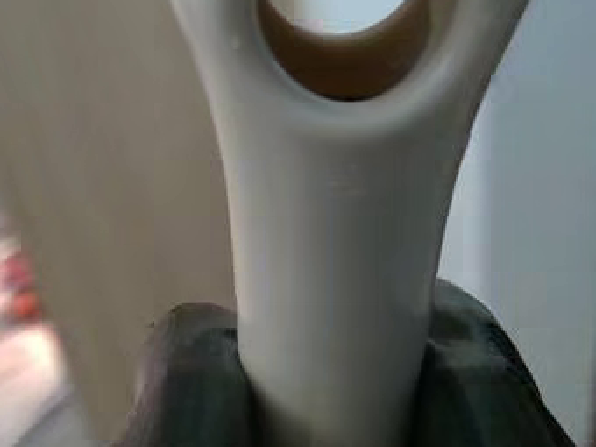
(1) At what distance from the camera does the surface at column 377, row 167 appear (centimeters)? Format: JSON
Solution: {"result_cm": 6.3}
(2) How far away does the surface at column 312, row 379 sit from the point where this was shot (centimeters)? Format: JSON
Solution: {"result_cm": 7.3}
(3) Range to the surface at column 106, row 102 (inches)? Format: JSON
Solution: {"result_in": 36.7}
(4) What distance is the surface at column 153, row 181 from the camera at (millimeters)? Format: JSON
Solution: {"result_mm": 979}
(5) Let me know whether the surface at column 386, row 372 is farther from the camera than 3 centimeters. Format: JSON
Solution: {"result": true}
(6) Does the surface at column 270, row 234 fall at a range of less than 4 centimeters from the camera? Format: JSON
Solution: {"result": false}
